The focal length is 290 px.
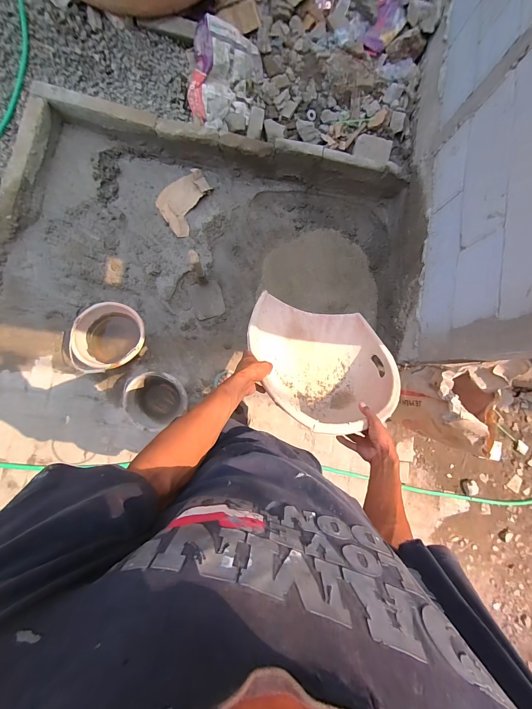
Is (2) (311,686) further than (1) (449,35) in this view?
No

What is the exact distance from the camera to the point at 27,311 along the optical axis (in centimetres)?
140.2

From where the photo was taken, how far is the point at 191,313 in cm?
162.5

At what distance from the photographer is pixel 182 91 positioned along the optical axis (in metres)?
1.610

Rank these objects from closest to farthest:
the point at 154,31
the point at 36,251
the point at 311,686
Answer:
1. the point at 311,686
2. the point at 36,251
3. the point at 154,31

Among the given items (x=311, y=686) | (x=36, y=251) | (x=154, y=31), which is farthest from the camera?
(x=154, y=31)

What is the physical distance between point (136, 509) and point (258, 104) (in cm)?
215.5

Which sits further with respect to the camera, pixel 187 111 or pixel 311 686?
pixel 187 111

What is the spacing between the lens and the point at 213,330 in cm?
163.0

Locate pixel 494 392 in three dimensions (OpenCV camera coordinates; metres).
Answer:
(0.840, 0.139, 1.073)

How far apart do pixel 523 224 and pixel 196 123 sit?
5.315 ft

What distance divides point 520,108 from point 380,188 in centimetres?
77.3

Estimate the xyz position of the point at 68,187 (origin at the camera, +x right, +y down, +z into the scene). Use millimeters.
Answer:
(-1049, -888, 1550)

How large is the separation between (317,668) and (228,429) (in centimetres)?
49.8

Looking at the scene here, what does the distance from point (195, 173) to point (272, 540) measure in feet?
6.263

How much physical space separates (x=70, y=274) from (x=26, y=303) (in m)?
0.240

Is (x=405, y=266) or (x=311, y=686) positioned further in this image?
(x=405, y=266)

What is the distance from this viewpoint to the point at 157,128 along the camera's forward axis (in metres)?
1.523

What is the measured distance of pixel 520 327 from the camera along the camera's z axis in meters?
0.848

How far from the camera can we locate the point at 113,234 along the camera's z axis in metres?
1.548

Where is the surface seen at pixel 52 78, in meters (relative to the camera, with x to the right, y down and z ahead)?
(-1.113, -1.439, 1.522)

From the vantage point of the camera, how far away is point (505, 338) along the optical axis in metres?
0.895

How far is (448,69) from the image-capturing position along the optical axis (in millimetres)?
1477
